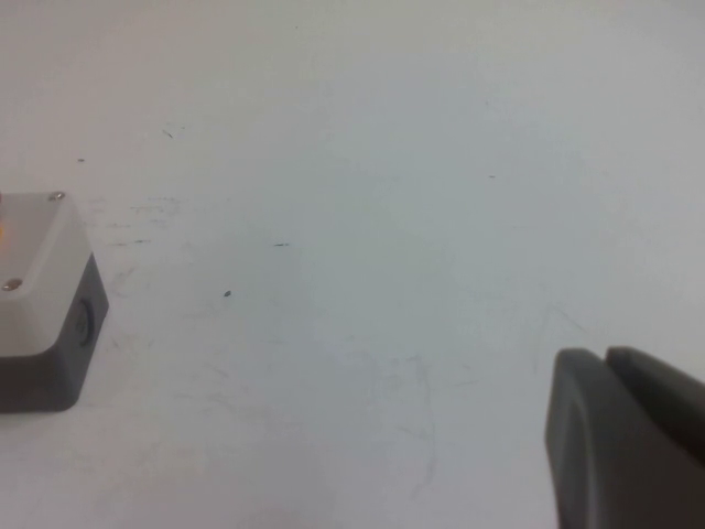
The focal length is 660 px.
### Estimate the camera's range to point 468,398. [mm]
285

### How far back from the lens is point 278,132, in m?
0.472

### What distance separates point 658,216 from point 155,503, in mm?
305

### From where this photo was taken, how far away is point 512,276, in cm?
34.5

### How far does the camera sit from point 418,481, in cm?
25.4

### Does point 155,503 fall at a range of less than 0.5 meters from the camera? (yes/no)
Yes.

